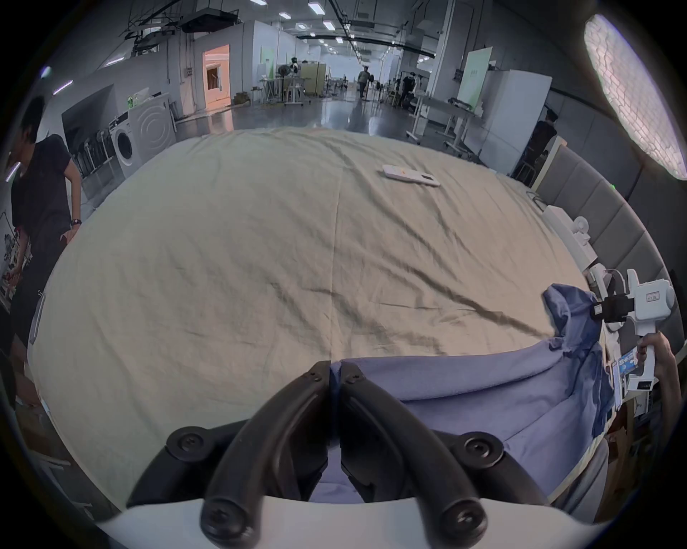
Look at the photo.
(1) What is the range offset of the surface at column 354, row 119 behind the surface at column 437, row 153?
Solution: 233.1 cm.
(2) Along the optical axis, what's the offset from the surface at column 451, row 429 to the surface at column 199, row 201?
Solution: 17.7 cm.
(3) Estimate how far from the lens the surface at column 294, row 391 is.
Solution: 7.5 cm.
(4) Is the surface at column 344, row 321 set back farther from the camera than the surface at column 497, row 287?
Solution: No.
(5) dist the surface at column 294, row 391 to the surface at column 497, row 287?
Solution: 35.0 cm.
